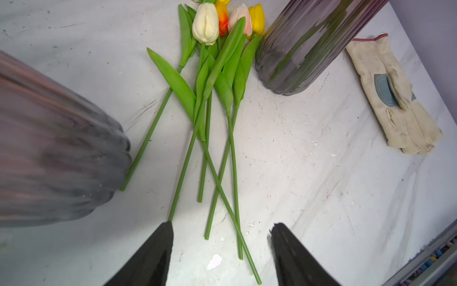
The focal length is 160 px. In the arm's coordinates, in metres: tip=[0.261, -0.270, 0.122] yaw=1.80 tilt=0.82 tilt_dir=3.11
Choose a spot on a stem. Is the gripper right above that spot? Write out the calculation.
Stem: pixel (132, 168)
Going straight down, the gripper lands at: (201, 214)
Offset right in the picture ≈ -0.081 m
Offset up in the picture ≈ 0.049 m
Picture right, in the arm's axes = (cos(yaw), sin(yaw)) = (cos(1.80), sin(1.80)) = (-0.227, 0.974)
Picture up, in the arm's axes = (-sin(yaw), cos(yaw)) = (-0.974, -0.227)
Move = offset right * picture right + offset up * picture up = -0.081 * (-0.227, 0.974) + 0.049 * (-0.974, -0.227) = (-0.029, -0.090) m
New position = tip + move = (0.261, -0.270) + (-0.029, -0.090) = (0.232, -0.360) m
Length of the move = sqrt((-0.029)^2 + (-0.090)^2) = 0.095 m
Lined up (within 0.02 m)? 0.095 >= 0.02, so no
